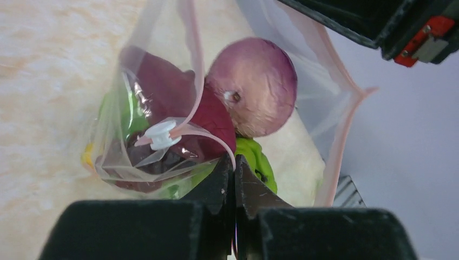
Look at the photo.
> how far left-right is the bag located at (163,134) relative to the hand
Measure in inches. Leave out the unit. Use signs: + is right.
-1.4
